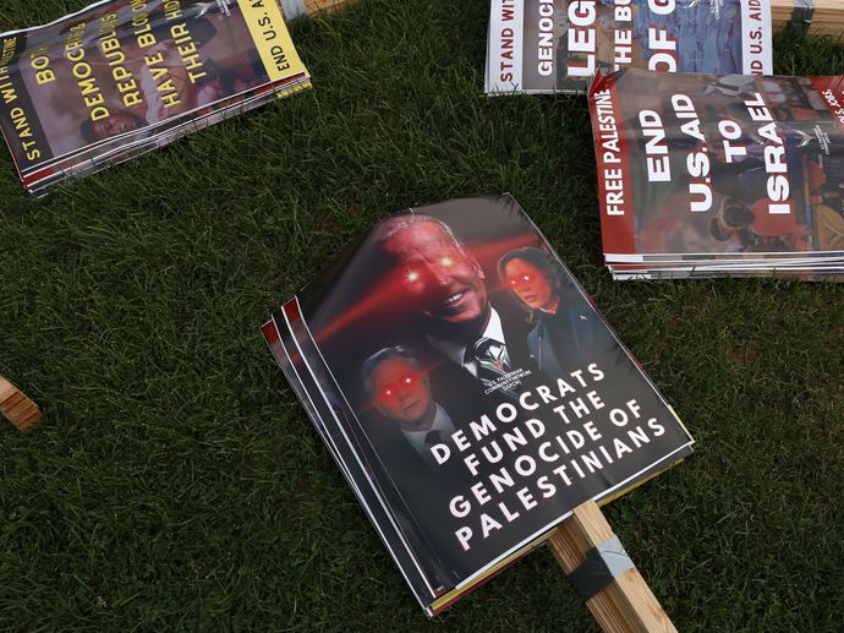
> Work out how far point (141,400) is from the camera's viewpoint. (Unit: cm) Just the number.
168.2
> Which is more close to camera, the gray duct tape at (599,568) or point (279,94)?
gray duct tape at (599,568)
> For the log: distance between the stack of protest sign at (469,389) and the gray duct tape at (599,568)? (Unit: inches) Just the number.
12.9
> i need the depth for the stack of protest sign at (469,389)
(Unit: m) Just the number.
1.629
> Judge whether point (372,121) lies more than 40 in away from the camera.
Yes.
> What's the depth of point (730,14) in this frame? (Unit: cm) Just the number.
198.4
